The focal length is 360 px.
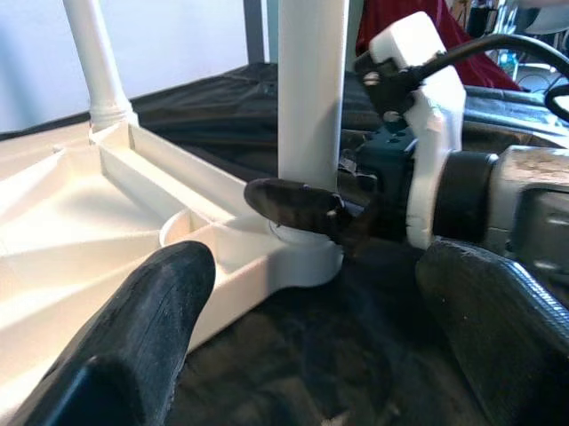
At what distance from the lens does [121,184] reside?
308mm

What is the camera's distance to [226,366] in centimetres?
17.7

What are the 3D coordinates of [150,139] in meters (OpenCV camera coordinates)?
(-0.134, -0.072, 0.349)

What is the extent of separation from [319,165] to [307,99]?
0.121 feet

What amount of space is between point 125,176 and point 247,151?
0.133m

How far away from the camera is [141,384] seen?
2.38 inches

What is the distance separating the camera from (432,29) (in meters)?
0.177

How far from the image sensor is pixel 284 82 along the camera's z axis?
0.187 meters

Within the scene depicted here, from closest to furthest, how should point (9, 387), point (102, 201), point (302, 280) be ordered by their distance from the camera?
point (9, 387) → point (302, 280) → point (102, 201)

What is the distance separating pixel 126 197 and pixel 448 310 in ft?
0.903

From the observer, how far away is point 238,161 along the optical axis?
375mm

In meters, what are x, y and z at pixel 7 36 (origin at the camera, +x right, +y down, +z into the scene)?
(-0.353, -0.222, 0.451)

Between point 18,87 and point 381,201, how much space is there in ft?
1.693

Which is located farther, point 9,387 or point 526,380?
point 9,387

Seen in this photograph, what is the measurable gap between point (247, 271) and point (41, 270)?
12.9 cm

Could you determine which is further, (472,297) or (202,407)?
(202,407)

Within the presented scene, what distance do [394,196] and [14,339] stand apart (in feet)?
0.635

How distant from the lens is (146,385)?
62mm

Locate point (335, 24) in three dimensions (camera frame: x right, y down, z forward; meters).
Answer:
(0.021, -0.088, 0.168)

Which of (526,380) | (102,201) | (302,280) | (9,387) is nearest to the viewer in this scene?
(526,380)

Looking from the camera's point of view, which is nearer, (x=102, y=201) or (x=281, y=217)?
(x=281, y=217)

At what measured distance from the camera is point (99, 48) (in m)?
0.343

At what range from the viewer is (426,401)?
6.10 inches
